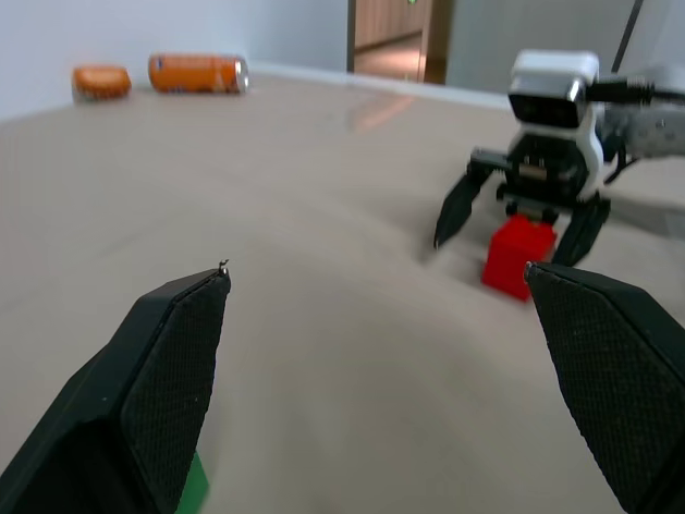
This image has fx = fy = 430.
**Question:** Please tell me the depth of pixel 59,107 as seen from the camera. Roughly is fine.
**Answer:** Estimated at 64 centimeters.

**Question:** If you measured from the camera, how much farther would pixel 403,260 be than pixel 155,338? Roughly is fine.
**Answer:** 24 centimeters farther.

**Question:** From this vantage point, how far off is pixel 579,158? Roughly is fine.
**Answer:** 28 centimeters from the camera.

